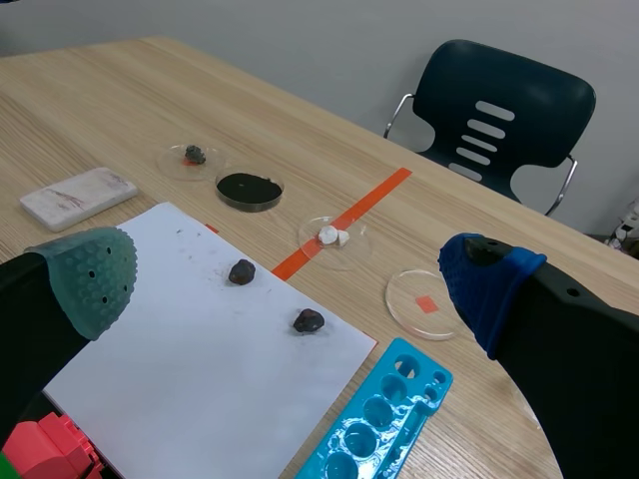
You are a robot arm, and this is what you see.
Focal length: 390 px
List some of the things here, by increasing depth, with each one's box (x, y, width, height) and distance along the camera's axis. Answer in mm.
- red plastic part: [2, 413, 102, 66], 236 mm
- blue test tube rack: [297, 338, 155, 141], 242 mm
- white paper sheet: [46, 204, 328, 275], 325 mm
- clear petri dish: [510, 382, 31, 47], 360 mm
- dark brown rock: [294, 308, 30, 24], 365 mm
- dark brown rock: [229, 259, 27, 26], 396 mm
- clear petri dish: [385, 269, 78, 71], 429 mm
- clear petri dish: [298, 216, 74, 54], 477 mm
- petri dish with black powder: [216, 166, 69, 47], 521 mm
- clear petri dish: [157, 144, 69, 38], 535 mm
- dark brown rock: [185, 145, 21, 20], 535 mm
- dark green chair: [383, 40, 213, 175], 1118 mm

